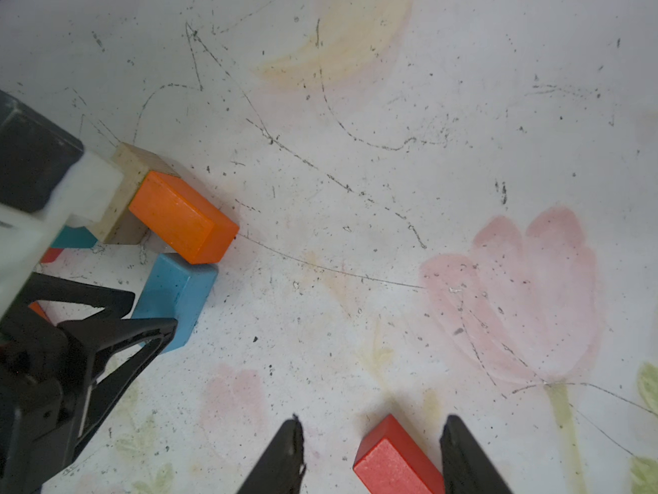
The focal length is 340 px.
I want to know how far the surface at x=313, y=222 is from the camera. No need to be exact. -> 237mm
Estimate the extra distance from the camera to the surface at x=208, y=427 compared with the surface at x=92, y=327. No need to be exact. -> 85mm
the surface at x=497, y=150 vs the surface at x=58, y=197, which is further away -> the surface at x=497, y=150
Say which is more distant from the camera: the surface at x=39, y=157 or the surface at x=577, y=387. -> the surface at x=577, y=387
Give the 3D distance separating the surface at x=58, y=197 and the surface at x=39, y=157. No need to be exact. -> 15mm
